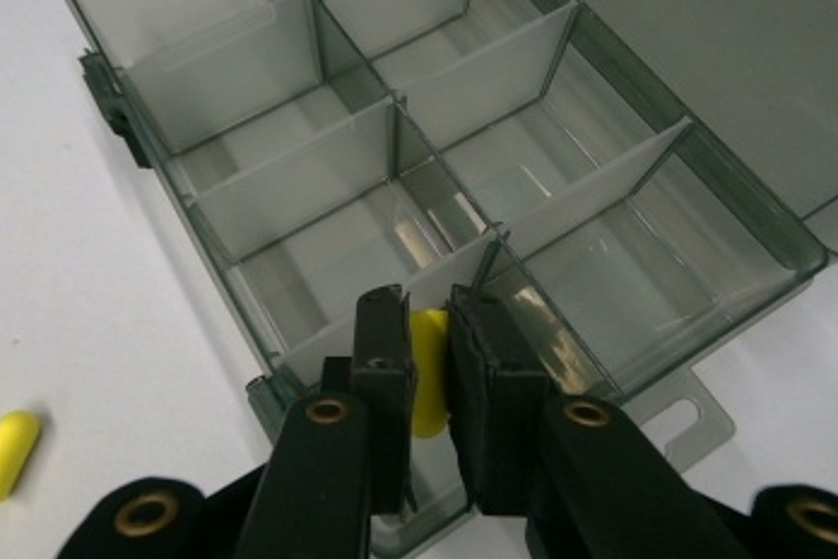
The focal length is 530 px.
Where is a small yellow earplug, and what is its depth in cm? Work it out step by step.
Position in the image: (429, 369)
Opposite edges: (428, 309), (428, 437)
Size in pixels = 437 − 309 = 128 px
Actual size ≈ 2.2 cm
Distance from the camera = focal length × actual size / size in pixels = 530 × 2.2 / 128 = 9.1 cm
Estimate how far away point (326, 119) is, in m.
0.190
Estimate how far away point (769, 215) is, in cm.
13.4
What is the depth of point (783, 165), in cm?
17.7
